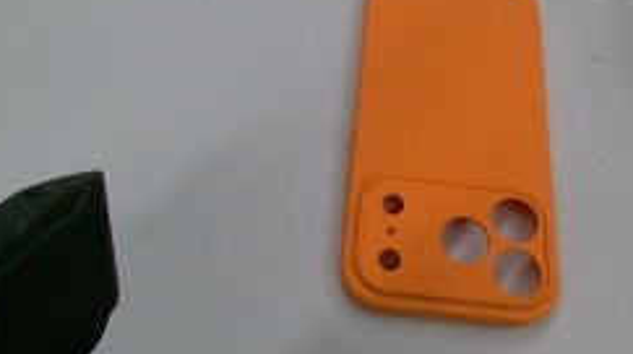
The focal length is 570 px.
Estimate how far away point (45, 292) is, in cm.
7.0
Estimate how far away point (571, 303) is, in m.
0.205
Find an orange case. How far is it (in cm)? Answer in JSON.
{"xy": [449, 139], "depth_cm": 21.4}
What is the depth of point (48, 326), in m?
0.070
